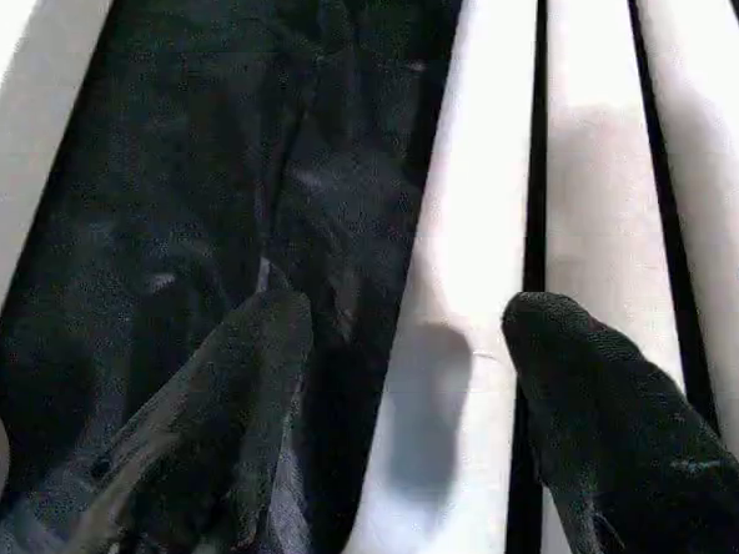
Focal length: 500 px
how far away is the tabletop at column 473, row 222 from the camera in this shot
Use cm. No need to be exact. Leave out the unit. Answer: 16
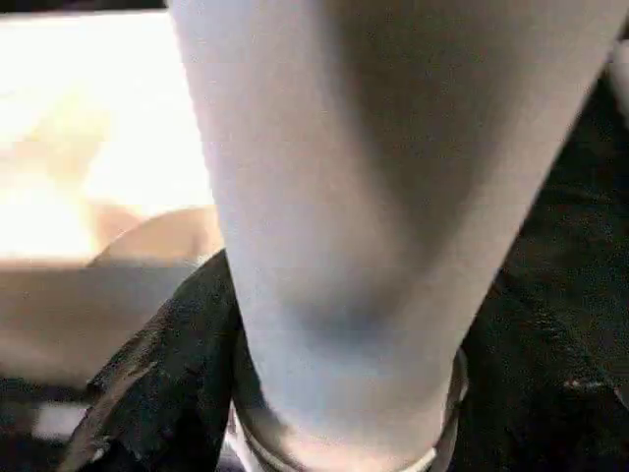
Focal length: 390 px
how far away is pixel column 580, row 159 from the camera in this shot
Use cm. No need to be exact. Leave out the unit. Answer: 23
